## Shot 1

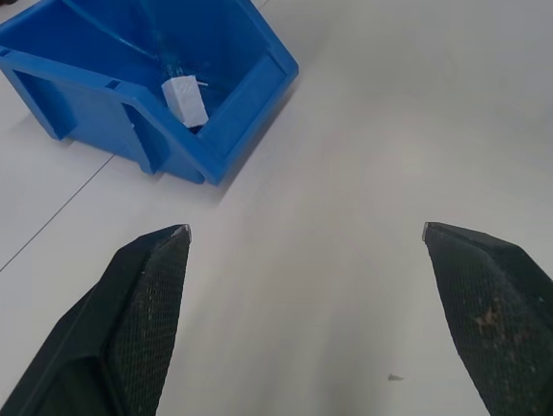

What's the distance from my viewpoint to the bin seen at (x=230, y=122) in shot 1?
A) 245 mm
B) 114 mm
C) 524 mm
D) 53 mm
A) 245 mm
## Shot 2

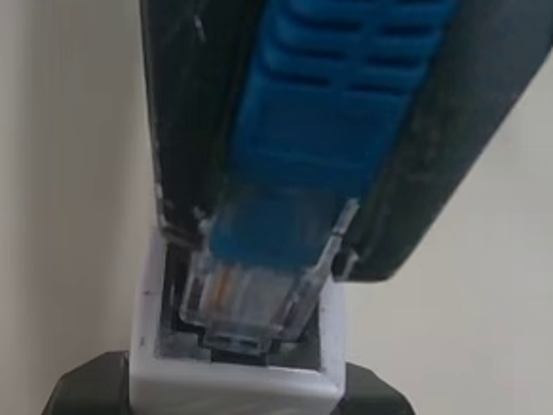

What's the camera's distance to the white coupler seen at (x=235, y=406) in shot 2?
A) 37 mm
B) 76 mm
B) 76 mm
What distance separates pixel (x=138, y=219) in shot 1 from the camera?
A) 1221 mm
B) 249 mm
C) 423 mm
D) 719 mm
B) 249 mm
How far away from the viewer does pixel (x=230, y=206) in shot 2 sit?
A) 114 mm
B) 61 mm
B) 61 mm
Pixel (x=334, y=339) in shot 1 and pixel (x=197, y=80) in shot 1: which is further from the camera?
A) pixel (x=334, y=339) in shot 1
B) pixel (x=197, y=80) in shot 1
B) pixel (x=197, y=80) in shot 1
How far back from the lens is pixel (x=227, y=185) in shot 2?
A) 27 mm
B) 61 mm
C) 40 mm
B) 61 mm
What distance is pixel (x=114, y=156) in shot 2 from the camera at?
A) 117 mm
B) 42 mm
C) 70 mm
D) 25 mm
A) 117 mm
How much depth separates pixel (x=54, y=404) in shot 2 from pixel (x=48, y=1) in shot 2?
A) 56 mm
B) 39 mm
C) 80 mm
A) 56 mm
